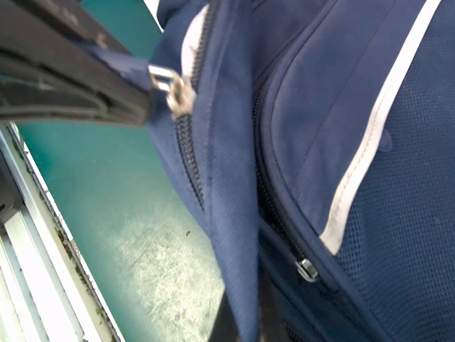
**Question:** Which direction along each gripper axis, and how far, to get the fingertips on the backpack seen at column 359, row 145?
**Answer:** right: 59 millimetres / up: 42 millimetres / forward: 40 millimetres

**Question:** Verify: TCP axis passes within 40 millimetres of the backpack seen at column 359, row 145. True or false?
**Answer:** false

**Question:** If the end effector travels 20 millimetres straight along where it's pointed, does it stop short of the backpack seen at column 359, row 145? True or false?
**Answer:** true

